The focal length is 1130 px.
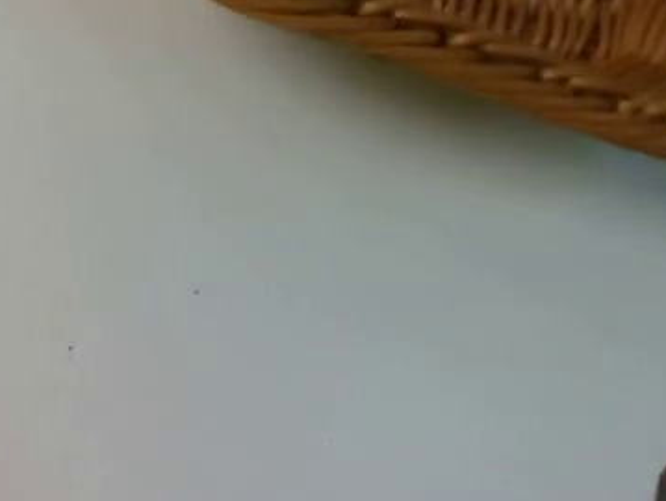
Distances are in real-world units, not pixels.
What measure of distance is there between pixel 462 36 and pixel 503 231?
8.0 centimetres

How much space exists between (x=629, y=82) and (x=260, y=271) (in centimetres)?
11.1

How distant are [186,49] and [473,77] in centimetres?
8.6

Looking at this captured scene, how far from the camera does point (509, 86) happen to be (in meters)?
0.277

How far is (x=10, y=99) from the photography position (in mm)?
298

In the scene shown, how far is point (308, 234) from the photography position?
319 mm

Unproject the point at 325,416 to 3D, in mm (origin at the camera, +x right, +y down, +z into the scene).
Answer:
(-2, 46, 315)

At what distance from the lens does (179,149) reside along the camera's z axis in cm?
31.0

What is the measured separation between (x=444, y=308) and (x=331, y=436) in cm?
4.9

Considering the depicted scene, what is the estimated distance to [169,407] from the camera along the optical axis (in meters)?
0.301

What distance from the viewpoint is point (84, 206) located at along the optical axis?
0.301m

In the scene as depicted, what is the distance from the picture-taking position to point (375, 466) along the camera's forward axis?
1.043ft

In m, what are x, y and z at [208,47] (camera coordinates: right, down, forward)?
(-0.035, -0.057, 0.317)

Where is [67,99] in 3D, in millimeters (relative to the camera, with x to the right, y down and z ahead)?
(-71, -41, 303)

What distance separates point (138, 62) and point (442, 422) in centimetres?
13.2

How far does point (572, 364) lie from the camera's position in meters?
0.339

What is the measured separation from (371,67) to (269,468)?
0.388 feet

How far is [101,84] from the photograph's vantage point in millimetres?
306
